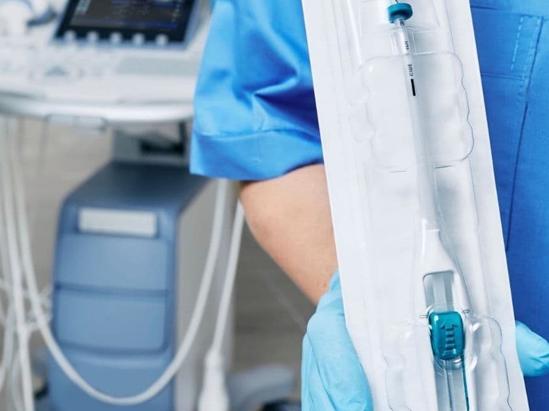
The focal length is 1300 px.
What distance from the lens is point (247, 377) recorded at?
2604 mm

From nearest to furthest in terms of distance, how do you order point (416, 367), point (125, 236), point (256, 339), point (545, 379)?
1. point (416, 367)
2. point (545, 379)
3. point (125, 236)
4. point (256, 339)

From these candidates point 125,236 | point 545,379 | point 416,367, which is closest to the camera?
point 416,367

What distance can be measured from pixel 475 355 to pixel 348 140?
115mm

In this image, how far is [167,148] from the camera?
7.85ft

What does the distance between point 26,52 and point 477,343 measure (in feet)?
5.59

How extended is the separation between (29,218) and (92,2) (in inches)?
31.0

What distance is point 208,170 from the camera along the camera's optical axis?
2.66 feet

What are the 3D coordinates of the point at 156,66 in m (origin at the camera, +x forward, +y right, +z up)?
(2.14, -0.19, 0.23)

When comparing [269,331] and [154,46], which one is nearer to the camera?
[154,46]

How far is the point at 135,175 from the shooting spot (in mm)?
2316

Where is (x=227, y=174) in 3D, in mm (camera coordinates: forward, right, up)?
(800, -29, 19)

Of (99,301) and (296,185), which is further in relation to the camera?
(99,301)

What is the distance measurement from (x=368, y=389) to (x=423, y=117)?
0.43 feet

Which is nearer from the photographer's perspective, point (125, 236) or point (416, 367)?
point (416, 367)

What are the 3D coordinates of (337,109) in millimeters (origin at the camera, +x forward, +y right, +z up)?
(608, 29, 45)

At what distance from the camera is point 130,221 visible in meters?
2.16

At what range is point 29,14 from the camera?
231 cm

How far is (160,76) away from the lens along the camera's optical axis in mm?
2092

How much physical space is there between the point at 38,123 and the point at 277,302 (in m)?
0.77

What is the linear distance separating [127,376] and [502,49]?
1590mm

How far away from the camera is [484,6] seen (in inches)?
27.8

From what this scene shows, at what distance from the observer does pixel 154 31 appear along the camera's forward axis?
7.40 ft
